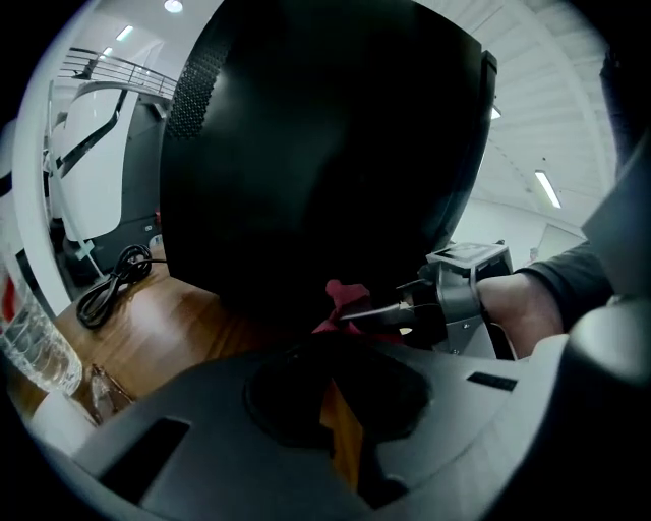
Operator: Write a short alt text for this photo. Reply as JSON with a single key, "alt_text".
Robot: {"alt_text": "Wide-angle view from a gripper of a large black object above a wooden surface, with a hand at the right."}
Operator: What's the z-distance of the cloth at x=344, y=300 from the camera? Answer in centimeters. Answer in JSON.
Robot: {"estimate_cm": 17.4}
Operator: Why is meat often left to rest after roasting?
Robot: Resting lets the juices settle back through the meat, so less runs out when it is carved.
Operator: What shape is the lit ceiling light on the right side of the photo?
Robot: A long, thin rectangle.
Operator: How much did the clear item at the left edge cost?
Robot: Can't tell from the photo.
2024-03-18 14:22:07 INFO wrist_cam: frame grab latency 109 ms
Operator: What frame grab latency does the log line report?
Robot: The log line reports a frame grab latency of 109 ms.
